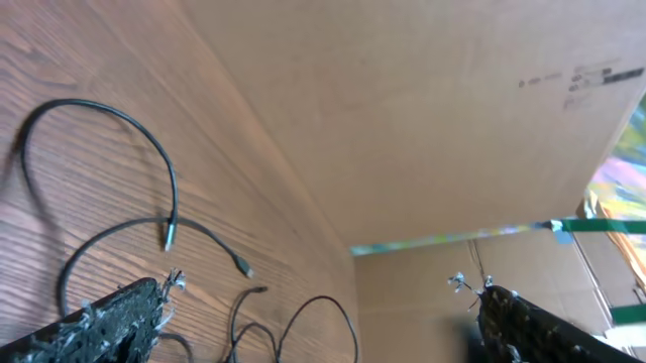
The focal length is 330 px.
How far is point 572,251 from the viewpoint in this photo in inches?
41.95

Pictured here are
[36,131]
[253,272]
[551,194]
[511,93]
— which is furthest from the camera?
[551,194]

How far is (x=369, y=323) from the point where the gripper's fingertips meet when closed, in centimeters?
115.9

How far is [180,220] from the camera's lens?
0.38 m

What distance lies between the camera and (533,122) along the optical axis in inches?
28.38

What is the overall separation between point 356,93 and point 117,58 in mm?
416

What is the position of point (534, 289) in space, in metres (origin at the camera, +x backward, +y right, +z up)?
(-1.043, 0.676, -0.345)

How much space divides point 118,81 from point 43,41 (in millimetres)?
70

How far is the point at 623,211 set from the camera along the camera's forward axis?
108.0 cm

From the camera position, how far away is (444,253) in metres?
1.20

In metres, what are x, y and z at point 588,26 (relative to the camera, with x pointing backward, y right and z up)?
(-0.540, 0.441, 0.260)

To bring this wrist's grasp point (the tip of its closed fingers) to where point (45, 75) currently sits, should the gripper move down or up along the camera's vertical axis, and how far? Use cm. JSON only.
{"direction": "up", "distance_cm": 12.1}

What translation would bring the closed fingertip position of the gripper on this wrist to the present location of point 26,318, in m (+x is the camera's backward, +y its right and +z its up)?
(-0.123, -0.198, -0.057)

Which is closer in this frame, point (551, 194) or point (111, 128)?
point (111, 128)

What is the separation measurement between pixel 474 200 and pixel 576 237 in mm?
419

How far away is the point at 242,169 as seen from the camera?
556 millimetres

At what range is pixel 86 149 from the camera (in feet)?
0.93

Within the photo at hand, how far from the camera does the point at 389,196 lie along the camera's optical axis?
3.147 feet

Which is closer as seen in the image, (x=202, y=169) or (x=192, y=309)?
(x=192, y=309)

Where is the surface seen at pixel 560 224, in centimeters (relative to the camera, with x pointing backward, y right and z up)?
(-112.2, 81.8, -14.5)

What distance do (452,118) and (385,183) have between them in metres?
0.27

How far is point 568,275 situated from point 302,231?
0.89 meters

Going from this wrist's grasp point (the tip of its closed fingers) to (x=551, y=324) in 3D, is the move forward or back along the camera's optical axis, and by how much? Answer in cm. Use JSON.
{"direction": "back", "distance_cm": 2.6}

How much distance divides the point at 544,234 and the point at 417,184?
57.1 cm

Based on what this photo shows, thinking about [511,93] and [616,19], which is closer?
[616,19]

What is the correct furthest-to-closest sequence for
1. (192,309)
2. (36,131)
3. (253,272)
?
(253,272) > (192,309) > (36,131)

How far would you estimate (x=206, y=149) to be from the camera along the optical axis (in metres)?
0.46
